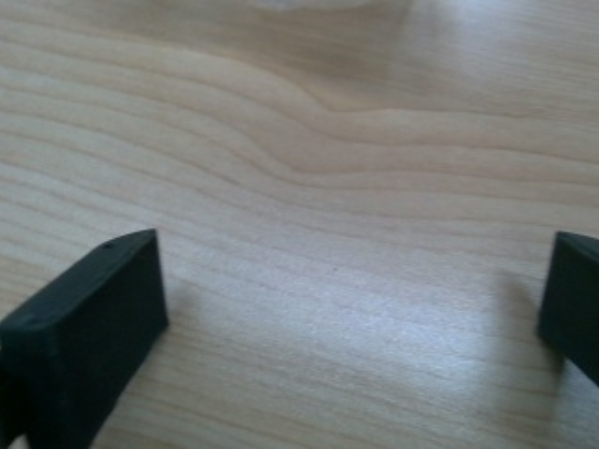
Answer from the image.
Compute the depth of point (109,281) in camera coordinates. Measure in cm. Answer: 6.8 cm.
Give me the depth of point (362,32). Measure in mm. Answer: 144 mm.
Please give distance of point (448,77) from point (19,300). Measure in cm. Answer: 14.1 cm.
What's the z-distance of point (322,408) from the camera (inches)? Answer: 3.6 in.
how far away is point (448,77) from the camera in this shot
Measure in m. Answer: 0.133 m.
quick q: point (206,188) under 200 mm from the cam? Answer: Yes.
